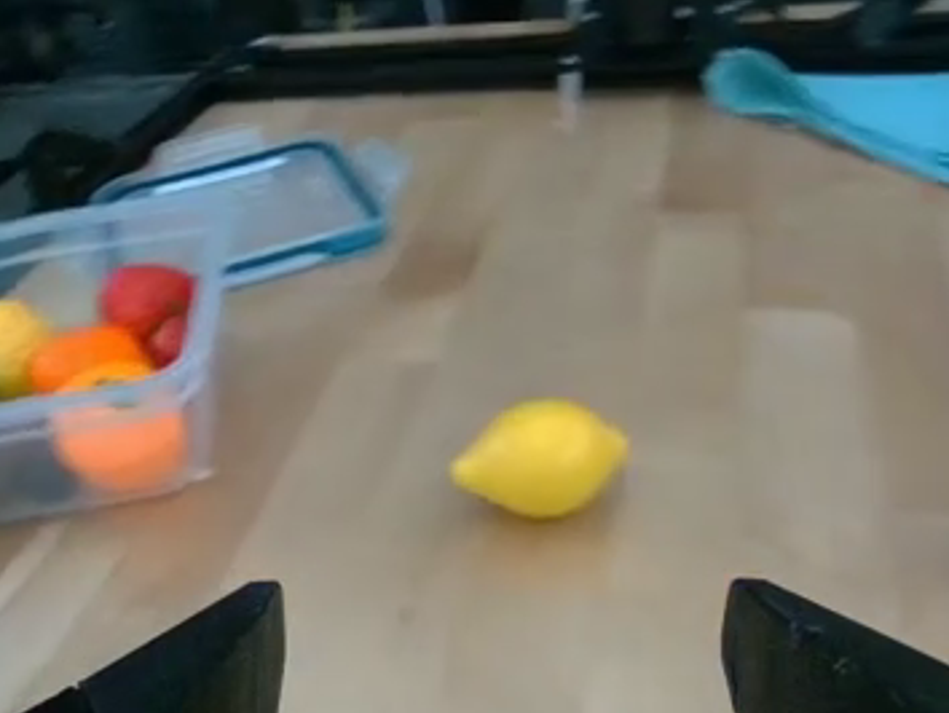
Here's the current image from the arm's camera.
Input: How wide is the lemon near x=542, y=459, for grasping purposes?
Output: 4.8 cm or so.
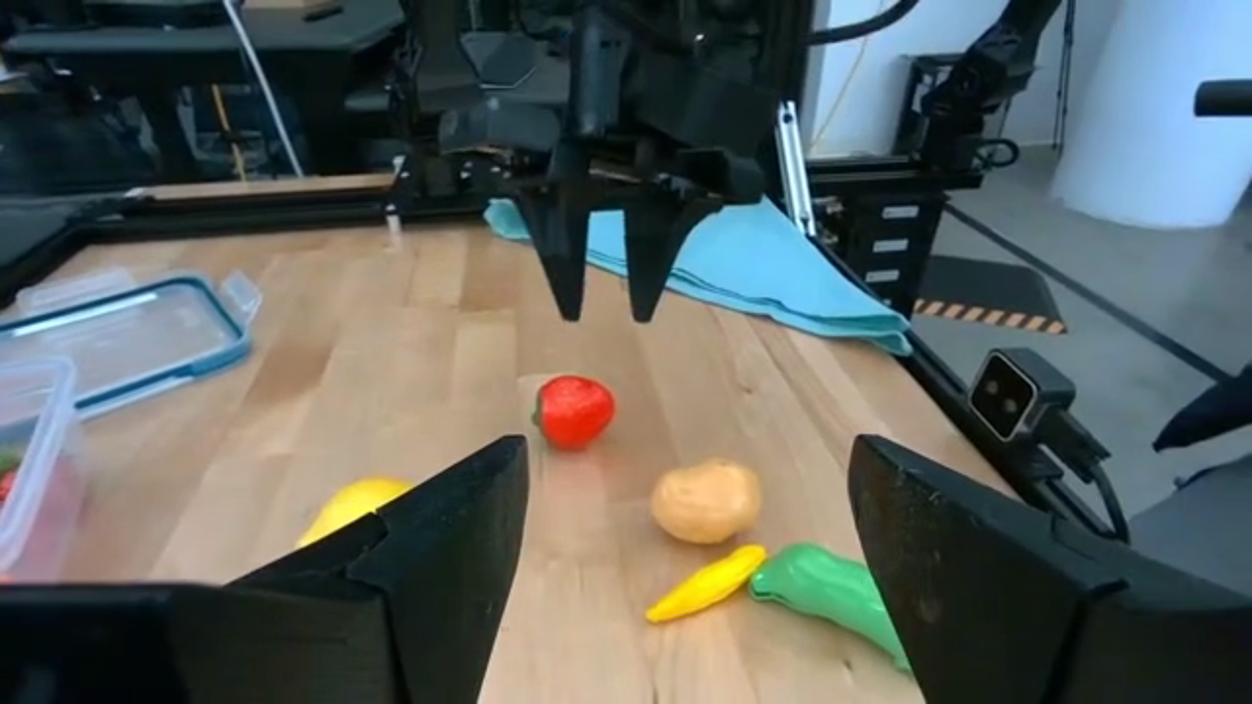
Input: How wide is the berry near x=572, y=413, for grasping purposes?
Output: 4.6 cm or so.
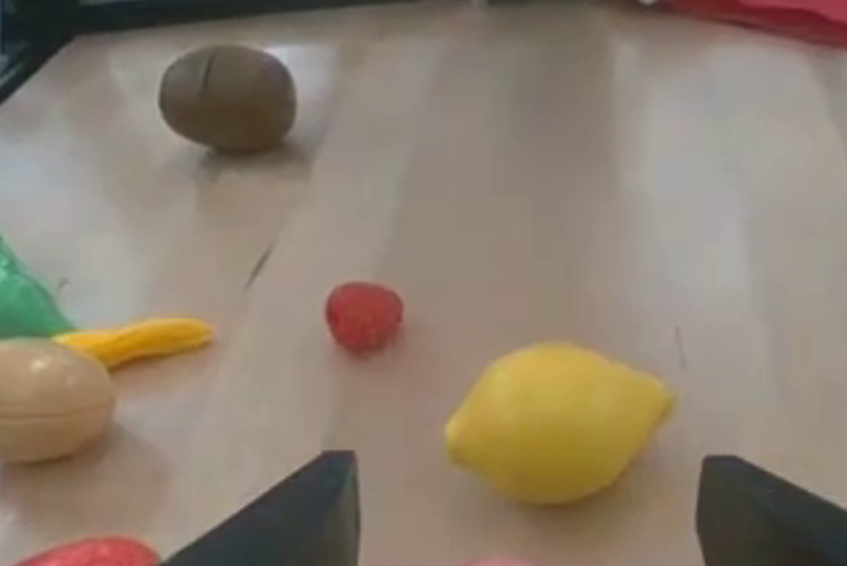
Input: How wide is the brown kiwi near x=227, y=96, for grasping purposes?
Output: 6.6 cm or so.
